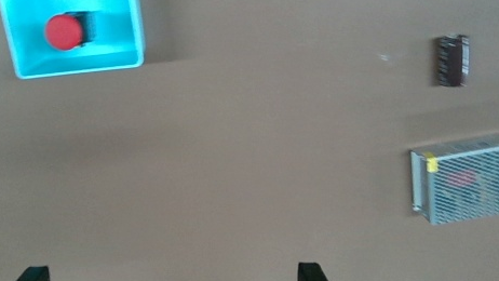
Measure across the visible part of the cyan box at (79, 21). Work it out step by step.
True size ≈ 15.1 cm
Edge pixels: (5, 30), (141, 15)
Size in pixels = √((141 - 5)² + (30 - 15)²) = 137 px
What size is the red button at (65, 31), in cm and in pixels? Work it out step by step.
True size ≈ 3.9 cm
Edge pixels: (47, 37), (82, 26)
Size in pixels = √((82 - 47)² + (37 - 26)²) = 37 px
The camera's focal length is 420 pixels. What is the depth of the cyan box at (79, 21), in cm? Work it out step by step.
Depth = focal length × true size / size in pixels = 420 × 15.1 / 137 = 46.3 cm
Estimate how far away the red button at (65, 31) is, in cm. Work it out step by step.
Depth = focal length × true size / size in pixels = 420 × 3.9 / 37 = 44.3 cm
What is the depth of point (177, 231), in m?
0.61
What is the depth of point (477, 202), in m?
0.55
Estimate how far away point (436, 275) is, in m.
0.62
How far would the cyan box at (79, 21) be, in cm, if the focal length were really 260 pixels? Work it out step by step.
Depth = focal length × true size / size in pixels = 260 × 15.1 / 137 = 28.7 cm
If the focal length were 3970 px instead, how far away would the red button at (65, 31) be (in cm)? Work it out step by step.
Depth = focal length × true size / size in pixels = 3970 × 3.9 / 37 = 418.5 cm
